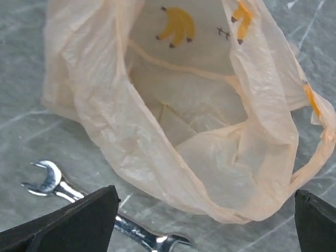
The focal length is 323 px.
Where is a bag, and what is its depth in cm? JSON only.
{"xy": [192, 105], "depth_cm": 44.6}
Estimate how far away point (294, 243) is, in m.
0.432
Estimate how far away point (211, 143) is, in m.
0.422
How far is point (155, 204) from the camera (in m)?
0.405
